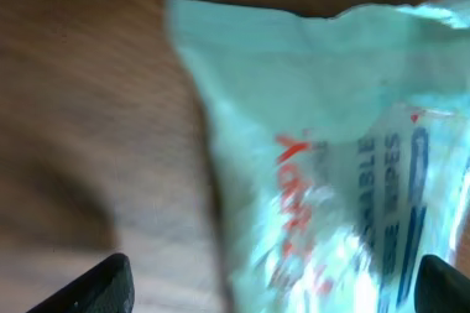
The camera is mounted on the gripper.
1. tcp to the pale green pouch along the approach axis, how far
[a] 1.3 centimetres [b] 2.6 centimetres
b
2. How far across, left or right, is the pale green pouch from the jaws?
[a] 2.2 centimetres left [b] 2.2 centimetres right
b
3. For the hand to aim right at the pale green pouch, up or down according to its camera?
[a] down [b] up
b
